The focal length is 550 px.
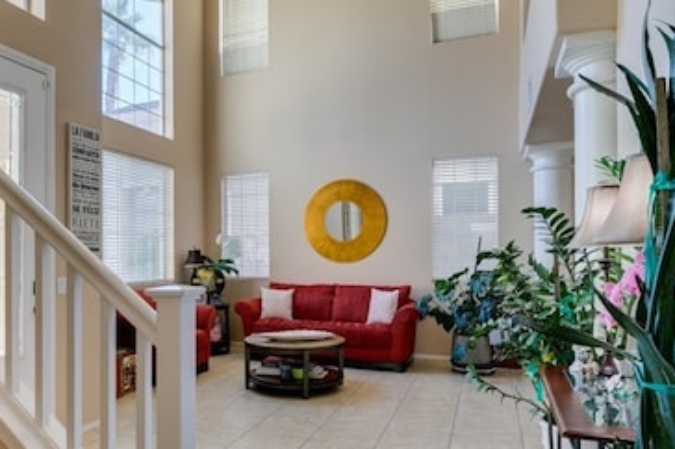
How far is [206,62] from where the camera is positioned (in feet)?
23.7

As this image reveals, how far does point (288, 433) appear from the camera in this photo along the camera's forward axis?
3.68 m

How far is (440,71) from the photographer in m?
6.47

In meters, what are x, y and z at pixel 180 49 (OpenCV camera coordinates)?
(-1.96, -2.16, 6.70)

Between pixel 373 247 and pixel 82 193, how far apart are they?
11.9 feet

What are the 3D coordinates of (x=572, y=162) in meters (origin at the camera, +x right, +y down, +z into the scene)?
(2.02, -0.53, 5.20)

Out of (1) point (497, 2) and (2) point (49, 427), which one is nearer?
(2) point (49, 427)

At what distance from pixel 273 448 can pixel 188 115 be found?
15.3ft

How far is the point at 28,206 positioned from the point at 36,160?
6.03 feet

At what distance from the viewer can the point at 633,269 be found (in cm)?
193

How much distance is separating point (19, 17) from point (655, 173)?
338 cm

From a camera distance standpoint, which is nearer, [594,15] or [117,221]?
[594,15]

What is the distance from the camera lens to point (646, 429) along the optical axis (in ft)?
3.79

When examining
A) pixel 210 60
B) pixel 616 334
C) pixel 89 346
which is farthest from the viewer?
pixel 210 60

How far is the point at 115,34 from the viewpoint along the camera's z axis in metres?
5.70

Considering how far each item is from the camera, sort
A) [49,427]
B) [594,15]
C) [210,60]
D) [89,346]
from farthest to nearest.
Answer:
[210,60] → [89,346] → [594,15] → [49,427]

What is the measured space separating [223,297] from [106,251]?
1.91 m

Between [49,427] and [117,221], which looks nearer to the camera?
[49,427]

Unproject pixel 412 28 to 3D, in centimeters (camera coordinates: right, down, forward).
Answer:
(81, -222, 657)

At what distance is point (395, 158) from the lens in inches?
257

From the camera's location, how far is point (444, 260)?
6322 millimetres

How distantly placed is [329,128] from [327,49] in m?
0.97

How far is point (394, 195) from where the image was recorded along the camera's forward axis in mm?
6505
